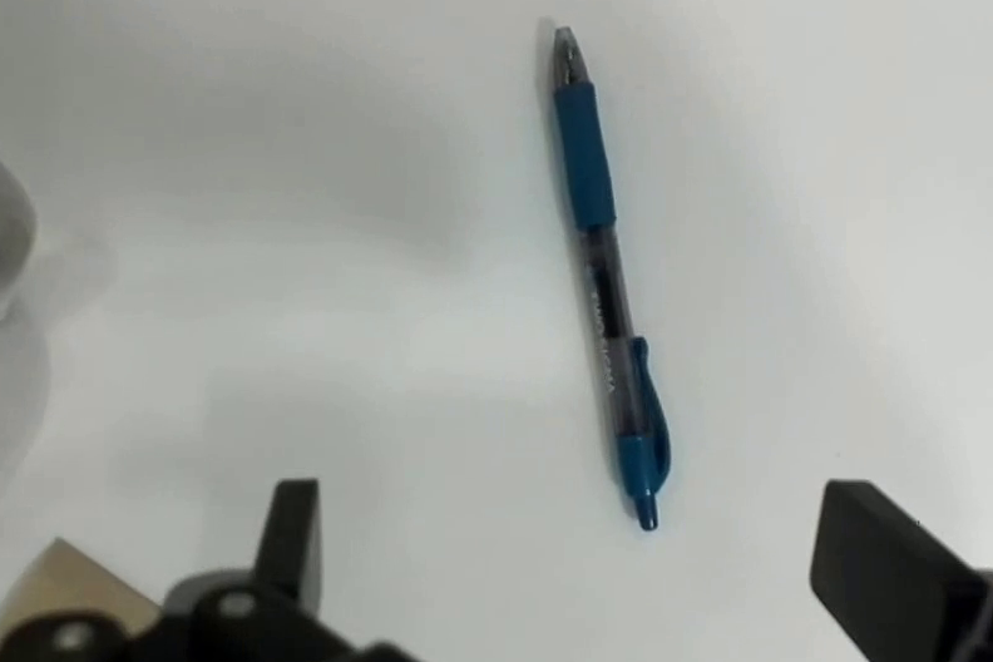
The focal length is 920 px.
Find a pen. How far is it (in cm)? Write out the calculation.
Pixel: (627, 378)
Endpoints: (563, 27), (657, 523)
Span in pixels = √((657 - 563)² + (523 - 27)²) = 505 px
Physical span ≈ 14.6 cm
Depth = focal length × physical span / span in pixels = 920 × 14.6 / 505 = 26.6 cm
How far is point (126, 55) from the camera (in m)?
0.27
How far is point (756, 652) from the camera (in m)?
0.28
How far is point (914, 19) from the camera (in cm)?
26.2
